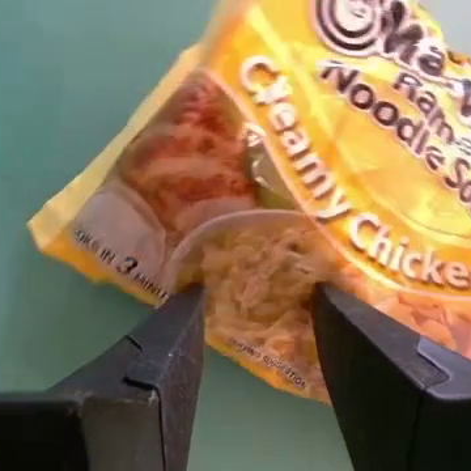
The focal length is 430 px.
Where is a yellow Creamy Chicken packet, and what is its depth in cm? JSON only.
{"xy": [331, 155], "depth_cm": 9.9}
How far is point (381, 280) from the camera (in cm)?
10.3
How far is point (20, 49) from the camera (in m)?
0.132
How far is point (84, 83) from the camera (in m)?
0.136
